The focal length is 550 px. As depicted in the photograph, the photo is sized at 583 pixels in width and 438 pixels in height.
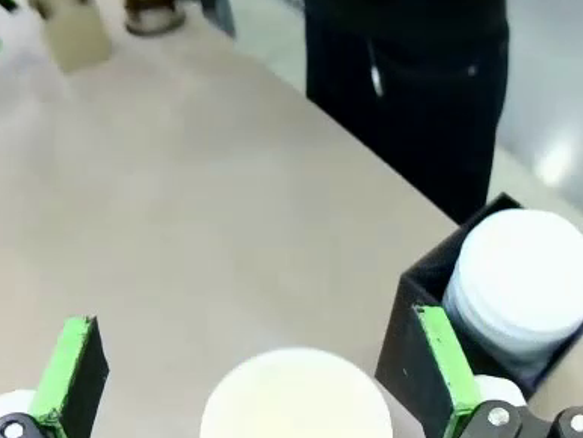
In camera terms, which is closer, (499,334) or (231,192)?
(499,334)

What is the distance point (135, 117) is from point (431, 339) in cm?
60.9

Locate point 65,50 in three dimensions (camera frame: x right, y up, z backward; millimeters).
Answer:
(-321, 241, -716)

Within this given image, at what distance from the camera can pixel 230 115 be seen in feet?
2.176

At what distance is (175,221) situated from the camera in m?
0.551

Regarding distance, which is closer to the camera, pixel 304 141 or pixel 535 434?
pixel 535 434

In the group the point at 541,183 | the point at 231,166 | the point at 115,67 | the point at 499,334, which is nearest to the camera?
the point at 499,334

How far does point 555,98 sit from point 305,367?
2317 millimetres

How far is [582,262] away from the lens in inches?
12.28

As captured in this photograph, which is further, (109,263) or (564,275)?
(109,263)

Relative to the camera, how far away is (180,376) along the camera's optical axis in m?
0.438

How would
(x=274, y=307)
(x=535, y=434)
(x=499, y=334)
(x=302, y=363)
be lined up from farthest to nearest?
(x=274, y=307), (x=499, y=334), (x=302, y=363), (x=535, y=434)

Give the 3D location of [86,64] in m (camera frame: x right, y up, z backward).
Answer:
(-0.299, 0.228, -0.748)

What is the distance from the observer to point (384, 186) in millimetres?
579

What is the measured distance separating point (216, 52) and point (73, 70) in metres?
0.216

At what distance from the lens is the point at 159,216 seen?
0.555 metres

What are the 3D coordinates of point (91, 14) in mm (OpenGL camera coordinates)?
(-276, 285, -694)

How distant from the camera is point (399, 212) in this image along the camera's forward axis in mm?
556

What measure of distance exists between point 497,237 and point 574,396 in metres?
0.200

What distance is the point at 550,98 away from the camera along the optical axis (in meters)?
2.196

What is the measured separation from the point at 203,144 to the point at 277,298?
8.94 inches

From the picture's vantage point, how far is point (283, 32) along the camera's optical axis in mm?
2484

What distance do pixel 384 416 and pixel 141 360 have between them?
0.264m
